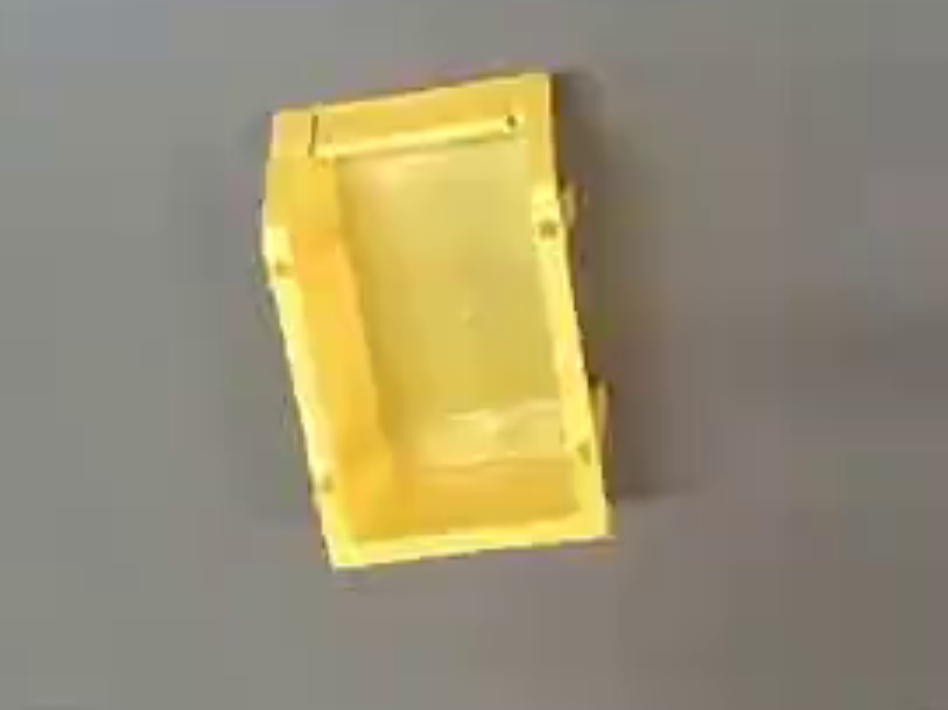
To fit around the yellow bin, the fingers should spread 10.8 cm.
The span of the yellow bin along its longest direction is 18.4 cm.
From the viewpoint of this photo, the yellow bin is 57.4 cm away.
